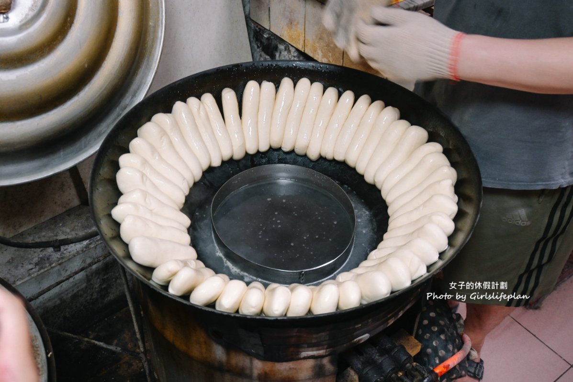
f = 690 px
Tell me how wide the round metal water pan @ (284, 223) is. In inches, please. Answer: 9.3 inches
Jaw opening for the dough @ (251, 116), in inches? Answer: 1.2 inches
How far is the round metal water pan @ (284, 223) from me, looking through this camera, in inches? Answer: 43.7 inches
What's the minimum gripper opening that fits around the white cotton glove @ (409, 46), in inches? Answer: 4.3 inches
